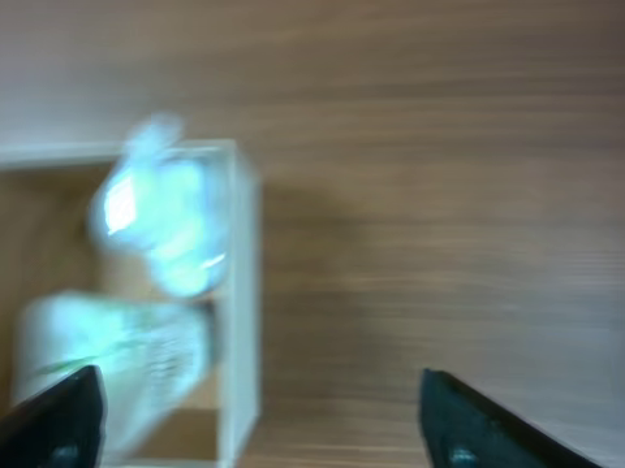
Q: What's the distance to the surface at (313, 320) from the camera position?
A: 33.3 cm.
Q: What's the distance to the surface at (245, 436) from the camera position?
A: 32.6 cm.
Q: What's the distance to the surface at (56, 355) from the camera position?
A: 32.9 cm.
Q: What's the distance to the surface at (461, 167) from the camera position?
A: 33.9 cm.
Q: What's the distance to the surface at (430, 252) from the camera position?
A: 33.4 cm.
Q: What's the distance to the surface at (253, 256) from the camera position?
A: 32.7 cm.
